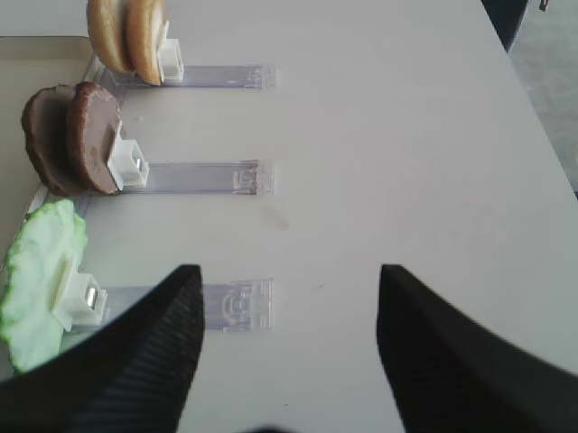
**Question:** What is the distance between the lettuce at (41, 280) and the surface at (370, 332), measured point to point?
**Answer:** Close to 22 cm.

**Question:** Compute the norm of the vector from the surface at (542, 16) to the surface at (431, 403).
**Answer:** The distance is about 234 cm.

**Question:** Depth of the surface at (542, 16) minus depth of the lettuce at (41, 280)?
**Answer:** It's 170 cm deeper.

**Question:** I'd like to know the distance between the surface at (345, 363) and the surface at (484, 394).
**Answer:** It's about 27 cm.

